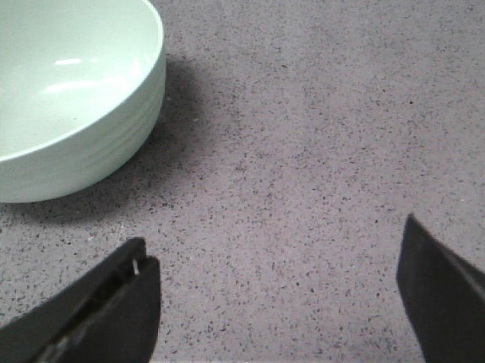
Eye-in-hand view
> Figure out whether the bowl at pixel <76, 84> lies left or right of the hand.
left
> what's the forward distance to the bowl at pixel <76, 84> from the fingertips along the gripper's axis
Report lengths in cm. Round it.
28 cm
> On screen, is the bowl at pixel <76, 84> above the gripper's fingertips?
yes
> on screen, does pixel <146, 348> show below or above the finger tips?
below
